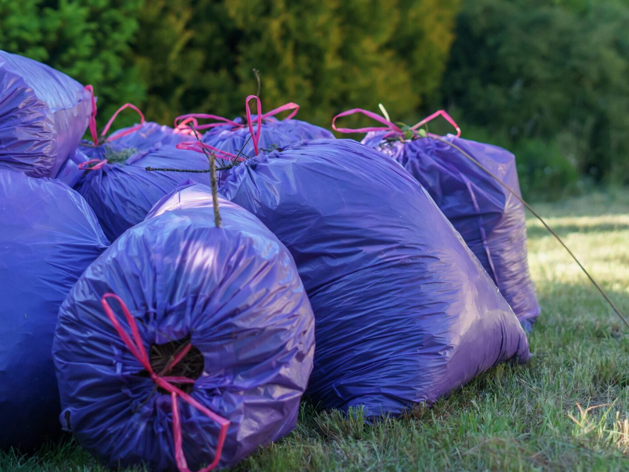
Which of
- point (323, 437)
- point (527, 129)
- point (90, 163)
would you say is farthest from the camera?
point (527, 129)

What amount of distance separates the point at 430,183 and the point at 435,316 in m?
0.82

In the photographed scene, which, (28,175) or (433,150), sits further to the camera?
(433,150)

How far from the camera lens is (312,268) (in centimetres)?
231

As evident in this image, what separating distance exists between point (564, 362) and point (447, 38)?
649 centimetres

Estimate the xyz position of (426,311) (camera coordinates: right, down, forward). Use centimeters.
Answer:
(30, 20, 224)

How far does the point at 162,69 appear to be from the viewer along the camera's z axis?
21.4 feet

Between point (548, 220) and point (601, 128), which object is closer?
point (548, 220)

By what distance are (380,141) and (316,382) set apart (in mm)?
1117

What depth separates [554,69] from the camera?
360 inches

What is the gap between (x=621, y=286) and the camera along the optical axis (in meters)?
3.83

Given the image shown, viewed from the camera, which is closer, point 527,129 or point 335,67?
point 335,67

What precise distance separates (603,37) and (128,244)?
855cm

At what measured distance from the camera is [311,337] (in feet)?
6.50

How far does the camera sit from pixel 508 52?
9059 millimetres

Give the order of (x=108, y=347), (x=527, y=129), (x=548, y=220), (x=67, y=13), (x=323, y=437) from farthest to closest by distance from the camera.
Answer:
1. (x=527, y=129)
2. (x=548, y=220)
3. (x=67, y=13)
4. (x=323, y=437)
5. (x=108, y=347)

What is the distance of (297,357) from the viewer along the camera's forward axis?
192cm

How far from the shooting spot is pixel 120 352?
5.99 ft

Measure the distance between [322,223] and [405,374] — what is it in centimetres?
46

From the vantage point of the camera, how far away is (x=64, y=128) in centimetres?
261

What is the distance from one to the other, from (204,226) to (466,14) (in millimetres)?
7976

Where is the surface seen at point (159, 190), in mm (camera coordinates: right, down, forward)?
(-493, -148, 2798)

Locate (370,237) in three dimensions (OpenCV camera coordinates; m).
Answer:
(0.15, 0.00, 2.29)
